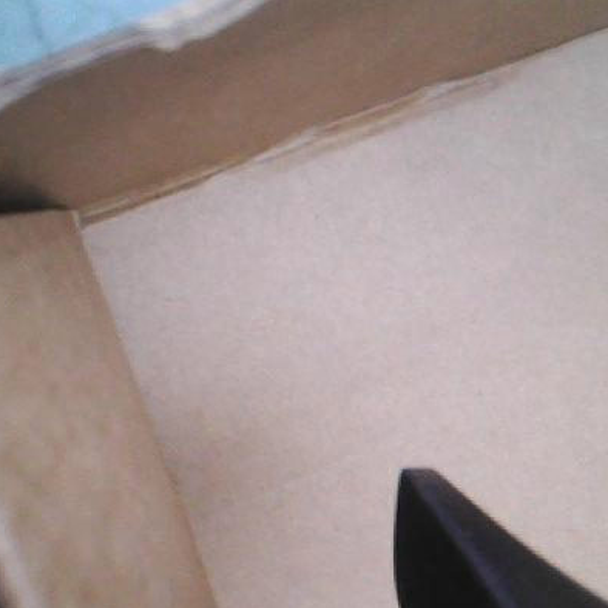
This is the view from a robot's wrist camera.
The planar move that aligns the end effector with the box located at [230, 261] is zero centimetres to the left and three centimetres up.
